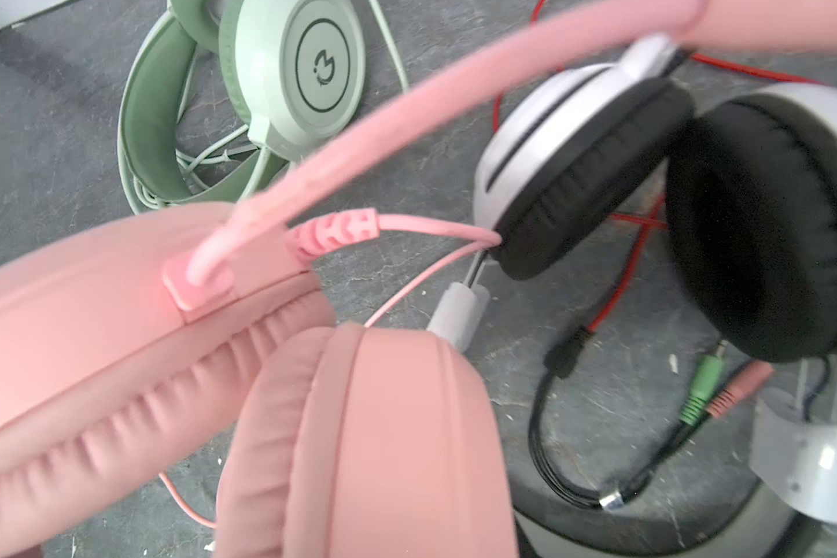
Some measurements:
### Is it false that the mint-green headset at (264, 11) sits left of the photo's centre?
no

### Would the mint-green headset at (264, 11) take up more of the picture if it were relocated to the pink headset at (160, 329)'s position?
yes

